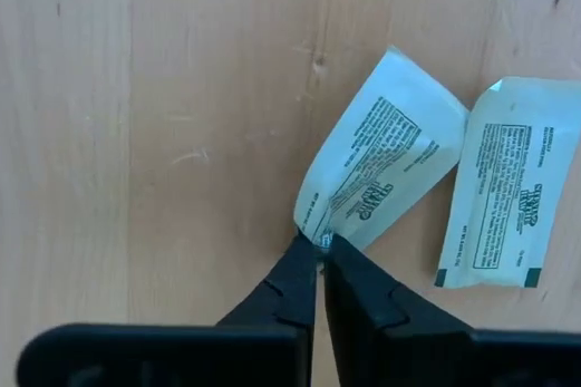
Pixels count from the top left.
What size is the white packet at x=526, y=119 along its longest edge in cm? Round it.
Approx. 6 centimeters.

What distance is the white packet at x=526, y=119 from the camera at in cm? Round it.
Approx. 9 centimeters.

